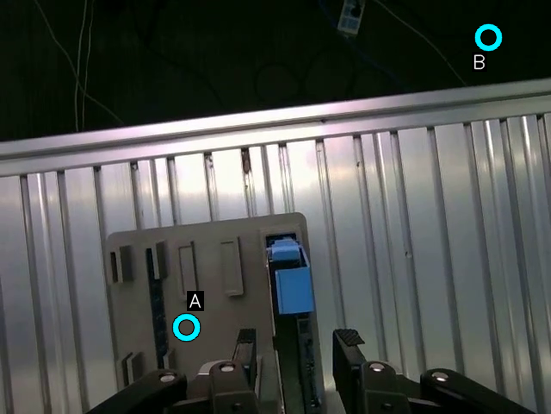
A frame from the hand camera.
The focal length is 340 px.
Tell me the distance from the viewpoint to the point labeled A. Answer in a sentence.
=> The point labeled A lies at roughly 34.8 cm from the camera.
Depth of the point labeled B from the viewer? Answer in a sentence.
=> From the viewpoint of this photo, the point labeled B is 120.2 cm away.
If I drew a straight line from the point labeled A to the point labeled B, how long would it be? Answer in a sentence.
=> The point labeled A and the point labeled B sit about 141.6 cm from each other.
